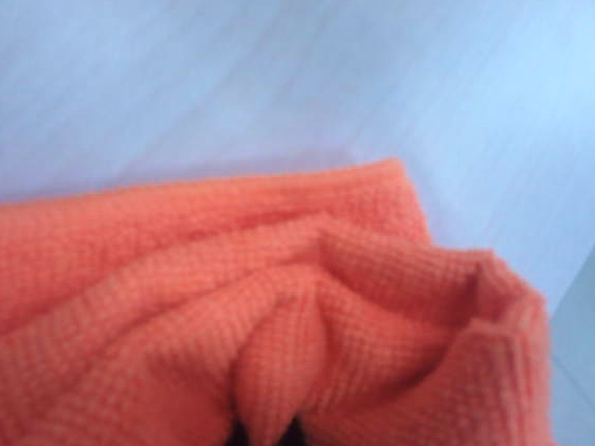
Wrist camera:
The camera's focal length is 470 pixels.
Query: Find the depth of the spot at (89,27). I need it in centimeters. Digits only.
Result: 9.1
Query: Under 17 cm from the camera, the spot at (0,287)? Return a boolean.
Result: true
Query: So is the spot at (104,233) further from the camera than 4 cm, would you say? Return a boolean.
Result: true
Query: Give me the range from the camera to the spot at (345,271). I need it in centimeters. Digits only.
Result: 9.1
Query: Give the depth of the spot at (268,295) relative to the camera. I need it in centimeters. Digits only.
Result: 8.4
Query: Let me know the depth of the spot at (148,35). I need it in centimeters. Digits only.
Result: 9.6
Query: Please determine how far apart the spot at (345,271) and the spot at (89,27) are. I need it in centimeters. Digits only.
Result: 6.7
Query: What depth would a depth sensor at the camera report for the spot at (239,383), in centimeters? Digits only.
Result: 8.0
